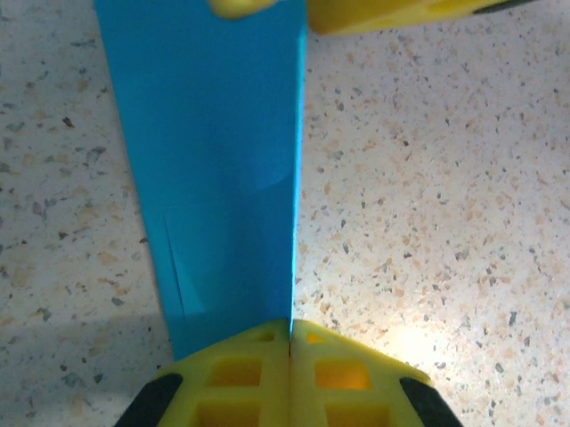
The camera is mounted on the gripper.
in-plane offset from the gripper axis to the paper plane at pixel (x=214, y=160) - Left by 24 mm and up by 39 mm.
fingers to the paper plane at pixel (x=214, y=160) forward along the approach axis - 34 mm.
